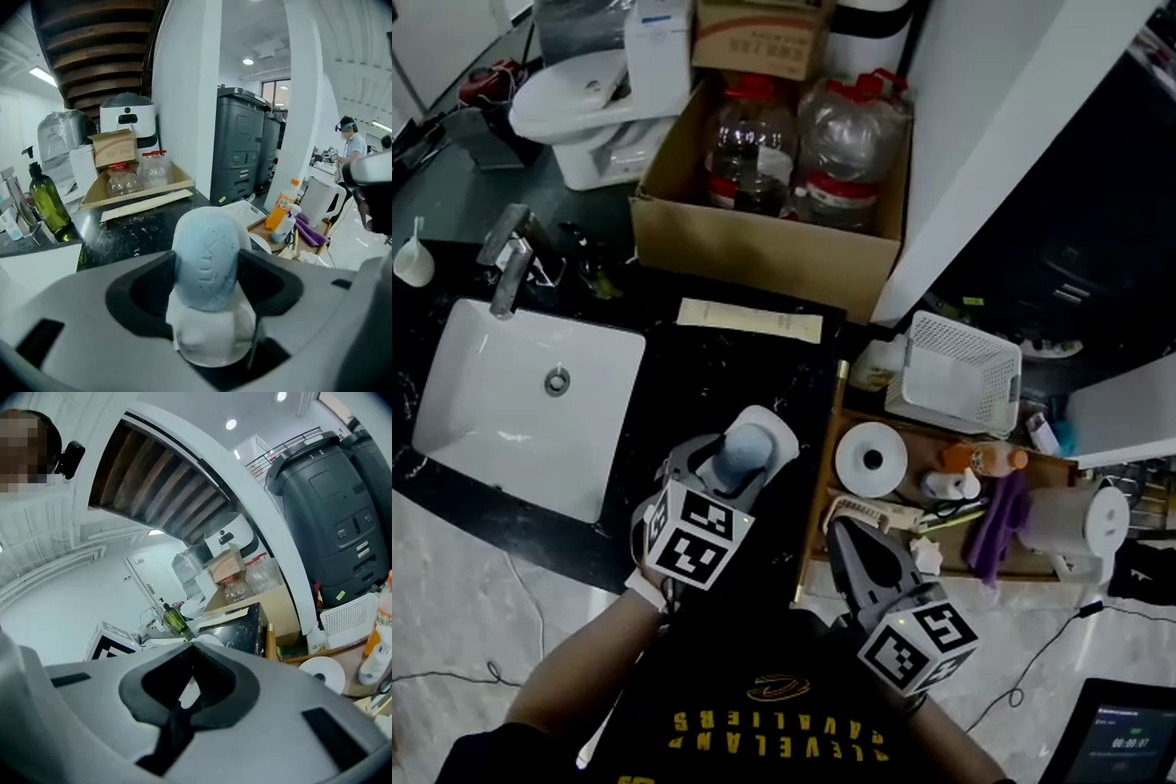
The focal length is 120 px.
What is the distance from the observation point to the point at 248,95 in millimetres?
563

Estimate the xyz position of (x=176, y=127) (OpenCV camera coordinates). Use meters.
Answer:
(-0.141, -0.471, 0.726)

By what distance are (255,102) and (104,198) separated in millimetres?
1231

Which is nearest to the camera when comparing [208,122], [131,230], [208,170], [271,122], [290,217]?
[131,230]

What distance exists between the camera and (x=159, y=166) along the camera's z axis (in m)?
0.83

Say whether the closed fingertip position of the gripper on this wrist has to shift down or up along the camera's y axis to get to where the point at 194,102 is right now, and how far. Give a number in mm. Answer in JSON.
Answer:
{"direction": "up", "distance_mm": 484}

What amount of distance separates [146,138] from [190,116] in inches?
25.72

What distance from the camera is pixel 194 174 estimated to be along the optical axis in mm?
624

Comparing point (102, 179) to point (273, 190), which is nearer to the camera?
point (102, 179)

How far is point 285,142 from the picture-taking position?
2.586ft

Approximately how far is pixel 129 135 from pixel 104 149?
0.696 ft

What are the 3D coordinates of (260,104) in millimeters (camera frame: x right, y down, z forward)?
(469, -692, 645)

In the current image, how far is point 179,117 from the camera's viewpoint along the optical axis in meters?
0.64

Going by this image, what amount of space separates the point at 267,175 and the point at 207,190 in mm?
1136

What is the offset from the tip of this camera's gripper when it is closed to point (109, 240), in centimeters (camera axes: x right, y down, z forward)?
(-17.4, 2.7, 6.7)

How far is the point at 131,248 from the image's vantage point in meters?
0.17

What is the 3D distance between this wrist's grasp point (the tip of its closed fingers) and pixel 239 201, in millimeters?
879

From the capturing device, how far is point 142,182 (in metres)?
0.84

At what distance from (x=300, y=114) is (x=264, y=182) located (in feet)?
3.04

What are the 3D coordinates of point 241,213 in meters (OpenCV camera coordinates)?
(0.332, 0.133, 0.796)

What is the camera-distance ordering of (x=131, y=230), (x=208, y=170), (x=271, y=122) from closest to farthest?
(x=131, y=230), (x=208, y=170), (x=271, y=122)

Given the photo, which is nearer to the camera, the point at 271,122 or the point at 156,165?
the point at 156,165

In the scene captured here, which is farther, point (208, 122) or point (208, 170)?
point (208, 170)

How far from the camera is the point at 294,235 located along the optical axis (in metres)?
0.39

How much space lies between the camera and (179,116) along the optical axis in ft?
2.09

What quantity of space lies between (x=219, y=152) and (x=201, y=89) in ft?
1.47

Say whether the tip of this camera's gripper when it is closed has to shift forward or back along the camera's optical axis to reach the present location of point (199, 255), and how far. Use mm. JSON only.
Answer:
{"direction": "back", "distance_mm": 25}
